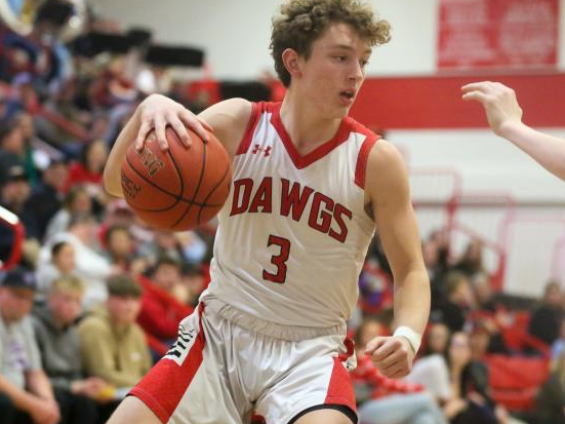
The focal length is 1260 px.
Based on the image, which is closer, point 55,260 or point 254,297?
point 254,297

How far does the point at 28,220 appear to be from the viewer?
10.7m

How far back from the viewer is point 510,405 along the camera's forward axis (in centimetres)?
1193

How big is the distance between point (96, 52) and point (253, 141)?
14121 millimetres

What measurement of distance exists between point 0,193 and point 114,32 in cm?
730

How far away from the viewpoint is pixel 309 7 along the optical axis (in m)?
4.11

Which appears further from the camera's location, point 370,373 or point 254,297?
point 370,373

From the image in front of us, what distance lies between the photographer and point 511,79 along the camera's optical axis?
16329 millimetres

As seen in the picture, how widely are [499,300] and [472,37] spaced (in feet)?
15.5

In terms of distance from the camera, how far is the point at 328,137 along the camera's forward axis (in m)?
4.11

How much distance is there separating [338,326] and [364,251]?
0.27m

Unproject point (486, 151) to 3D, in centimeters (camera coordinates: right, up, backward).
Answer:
(300, 89, -1840)

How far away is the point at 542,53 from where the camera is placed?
18.2 m

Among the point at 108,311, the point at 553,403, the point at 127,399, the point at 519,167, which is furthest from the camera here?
the point at 519,167

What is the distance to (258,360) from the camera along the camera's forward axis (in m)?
3.90

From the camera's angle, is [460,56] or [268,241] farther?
[460,56]

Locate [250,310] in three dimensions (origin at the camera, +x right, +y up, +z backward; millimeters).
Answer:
(-100, -310, -3955)

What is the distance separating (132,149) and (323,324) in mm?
812

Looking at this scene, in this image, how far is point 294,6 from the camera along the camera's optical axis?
4.14m

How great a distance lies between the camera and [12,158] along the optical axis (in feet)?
38.0

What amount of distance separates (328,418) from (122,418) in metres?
0.62

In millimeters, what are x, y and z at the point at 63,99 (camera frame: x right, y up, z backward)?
(-2812, 1446, -16218)

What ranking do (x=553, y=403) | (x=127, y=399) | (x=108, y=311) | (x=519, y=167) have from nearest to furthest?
(x=127, y=399)
(x=108, y=311)
(x=553, y=403)
(x=519, y=167)
